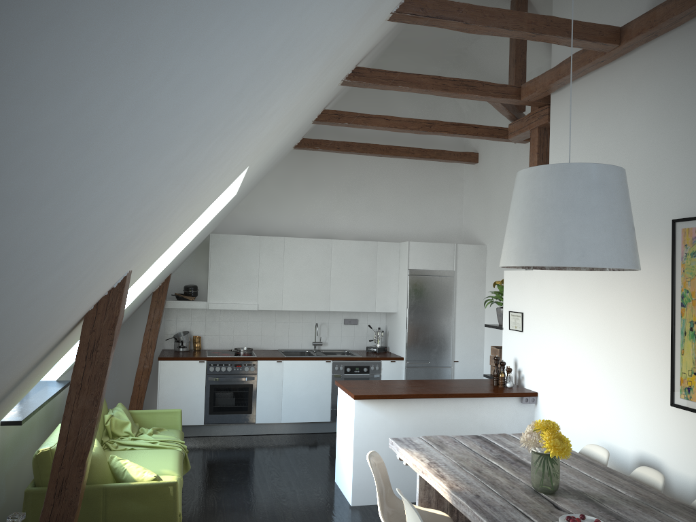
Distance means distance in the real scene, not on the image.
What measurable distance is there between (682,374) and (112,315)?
131 inches

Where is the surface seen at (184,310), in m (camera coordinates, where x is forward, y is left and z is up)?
(7.59, 2.06, -0.62)

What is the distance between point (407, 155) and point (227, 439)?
4164mm

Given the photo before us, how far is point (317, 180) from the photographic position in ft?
26.4

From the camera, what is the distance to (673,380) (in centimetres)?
379

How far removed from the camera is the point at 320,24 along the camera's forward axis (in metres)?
1.84

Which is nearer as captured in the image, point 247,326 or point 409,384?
point 409,384

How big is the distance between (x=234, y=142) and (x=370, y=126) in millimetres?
4188

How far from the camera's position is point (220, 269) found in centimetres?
726

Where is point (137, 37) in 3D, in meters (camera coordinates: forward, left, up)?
(0.75, 0.26, 0.28)

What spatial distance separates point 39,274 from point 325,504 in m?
4.16

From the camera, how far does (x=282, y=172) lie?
312 inches

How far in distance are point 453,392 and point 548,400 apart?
812mm

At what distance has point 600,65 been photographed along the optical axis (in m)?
4.43

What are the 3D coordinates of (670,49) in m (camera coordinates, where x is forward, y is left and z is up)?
(3.95, -2.12, 1.39)

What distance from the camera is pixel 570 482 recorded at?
3306 millimetres

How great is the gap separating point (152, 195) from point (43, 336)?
844mm

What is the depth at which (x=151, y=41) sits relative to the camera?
0.80 metres

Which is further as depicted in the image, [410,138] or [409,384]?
[410,138]

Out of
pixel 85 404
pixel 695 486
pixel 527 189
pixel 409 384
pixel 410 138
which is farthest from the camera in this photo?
pixel 410 138

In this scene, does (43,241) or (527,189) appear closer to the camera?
(43,241)

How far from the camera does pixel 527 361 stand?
552 centimetres

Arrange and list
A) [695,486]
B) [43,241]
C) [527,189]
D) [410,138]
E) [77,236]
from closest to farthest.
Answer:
[43,241], [77,236], [527,189], [695,486], [410,138]
